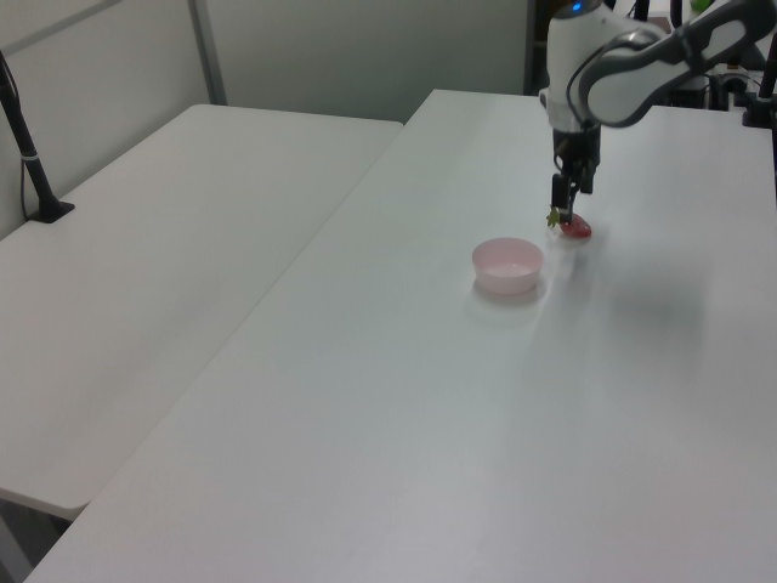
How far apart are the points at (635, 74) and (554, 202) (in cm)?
28.8
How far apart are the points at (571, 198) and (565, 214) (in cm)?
3.2
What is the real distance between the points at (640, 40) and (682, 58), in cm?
10.6
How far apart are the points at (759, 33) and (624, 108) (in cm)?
17.7
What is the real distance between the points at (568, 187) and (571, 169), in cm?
3.2
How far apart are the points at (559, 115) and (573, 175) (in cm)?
10.8
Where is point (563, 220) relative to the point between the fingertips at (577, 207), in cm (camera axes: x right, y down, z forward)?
-3.2, 2.7, -3.8
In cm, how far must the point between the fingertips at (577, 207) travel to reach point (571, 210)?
5.7
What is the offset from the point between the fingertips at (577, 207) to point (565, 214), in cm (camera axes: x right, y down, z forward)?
-3.3, 1.8, -4.8
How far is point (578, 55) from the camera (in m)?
1.068
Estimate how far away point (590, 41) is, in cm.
105.8
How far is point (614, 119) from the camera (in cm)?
101.0
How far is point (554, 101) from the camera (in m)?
1.137
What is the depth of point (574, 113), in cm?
112.8
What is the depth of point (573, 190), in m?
1.219
